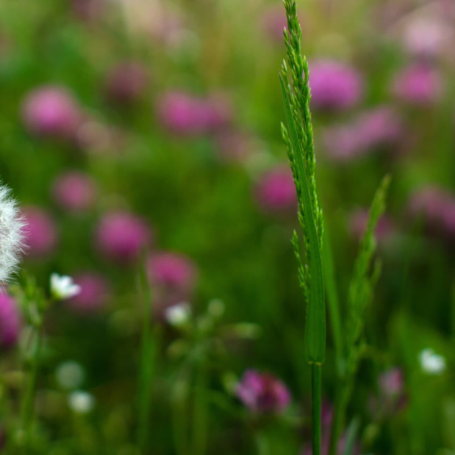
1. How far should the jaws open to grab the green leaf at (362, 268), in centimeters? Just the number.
0.8
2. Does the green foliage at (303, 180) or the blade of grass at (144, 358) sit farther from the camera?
blade of grass
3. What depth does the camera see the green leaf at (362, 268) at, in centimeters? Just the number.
27.7
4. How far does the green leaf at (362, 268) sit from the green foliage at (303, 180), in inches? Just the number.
1.7
